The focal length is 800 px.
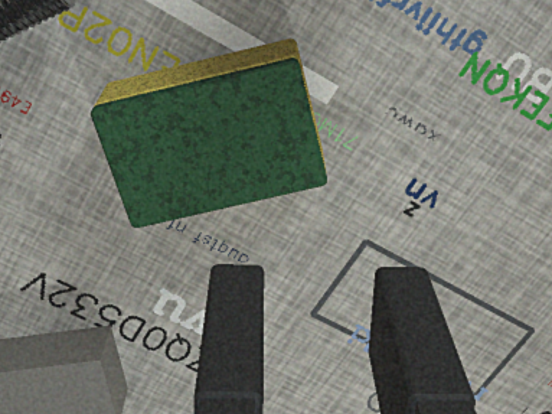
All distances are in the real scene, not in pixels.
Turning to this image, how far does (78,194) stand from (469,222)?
0.624 feet

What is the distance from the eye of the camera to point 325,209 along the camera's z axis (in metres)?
0.389

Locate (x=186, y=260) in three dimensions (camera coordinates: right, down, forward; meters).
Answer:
(-0.045, 0.026, 0.401)

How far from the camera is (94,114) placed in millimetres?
327

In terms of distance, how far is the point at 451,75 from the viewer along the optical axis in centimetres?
35.9

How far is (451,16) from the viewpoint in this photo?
34.7 centimetres

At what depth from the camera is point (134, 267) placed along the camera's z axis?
1.322ft

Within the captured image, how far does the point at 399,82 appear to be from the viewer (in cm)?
36.1

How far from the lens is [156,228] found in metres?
0.393

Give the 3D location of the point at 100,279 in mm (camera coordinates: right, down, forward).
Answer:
(-89, 36, 406)

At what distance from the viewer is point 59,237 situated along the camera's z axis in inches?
15.55

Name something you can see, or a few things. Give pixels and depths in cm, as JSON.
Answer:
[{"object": "sponge", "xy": [211, 134], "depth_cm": 33.2}, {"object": "block", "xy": [46, 384], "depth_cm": 39.9}]
